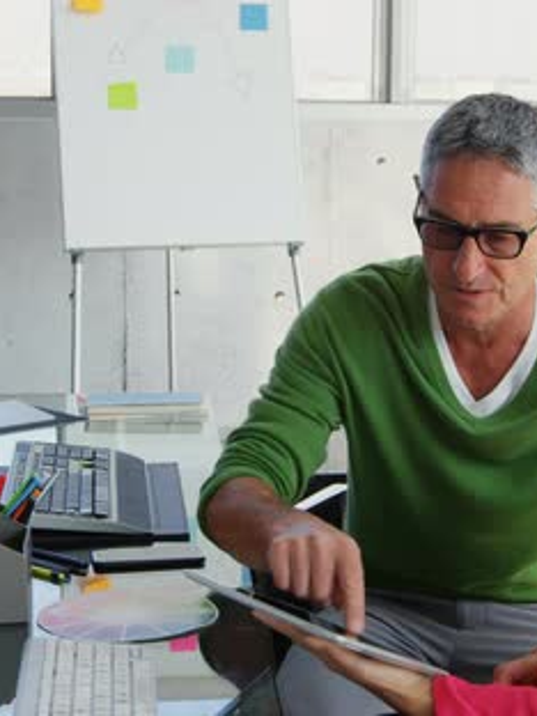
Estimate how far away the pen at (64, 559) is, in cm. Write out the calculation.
Edge pixels: (33, 557), (91, 563)
Actual size across the line of sight ≈ 6.9 cm
Apparent size = sqrt((91 - 33)^2 + (563 - 557)^2) = 58 px
Focal length ≈ 1530 px
Depth = focal length * actual size / apparent size = 1530 * 6.9 / 58 = 182.0 cm
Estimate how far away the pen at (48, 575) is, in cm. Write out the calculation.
Edge pixels: (30, 570), (70, 581)
Actual size across the line of sight ≈ 4.7 cm
Apparent size = sqrt((70 - 30)^2 + (581 - 570)^2) = 41 px
Depth = focal length * actual size / apparent size = 1530 * 4.7 / 41 = 175.4 cm
